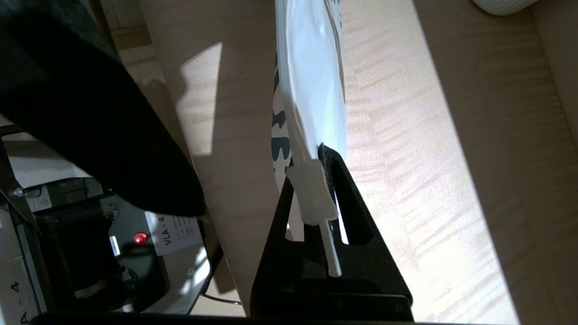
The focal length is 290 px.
Order the spot at [37, 160] and the spot at [208, 177] by distance to the camera: which is closest? Answer in JSON.
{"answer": "spot at [208, 177]"}
What is the depth value of the spot at [547, 59] (mm)? Answer in JSON.
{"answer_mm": 299}
How far into the scene is the spot at [168, 230], counting from the camera (mm)? Answer in JSON.
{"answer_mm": 640}
For this image, determine the depth of the spot at [419, 113]. Give it in mm. Answer in JSON.
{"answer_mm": 241}
dist the spot at [494, 162] to the spot at [208, 177] (mm)? Answer in JSON.
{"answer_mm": 250}
